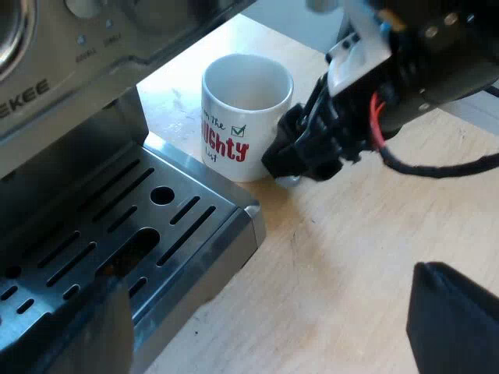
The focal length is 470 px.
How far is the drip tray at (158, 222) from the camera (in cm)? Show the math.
Physical size ~ 12.8 cm
Edge pixels: (57, 208), (181, 326)
Size in the image = sqrt((181 - 57)**2 + (326 - 208)**2) = 171 px
Depth = focal length * physical size / size in the image = 470 * 12.8 / 171 = 35.2 cm
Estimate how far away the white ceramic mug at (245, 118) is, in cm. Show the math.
Physical size ~ 6.8 cm
Edge pixels: (202, 113), (277, 122)
Size in the image = sqrt((277 - 202)**2 + (122 - 113)**2) = 76 px
Depth = focal length * physical size / size in the image = 470 * 6.8 / 76 = 42.1 cm
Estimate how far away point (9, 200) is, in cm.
31.9
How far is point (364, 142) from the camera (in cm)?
31.9
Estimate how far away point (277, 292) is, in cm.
39.7
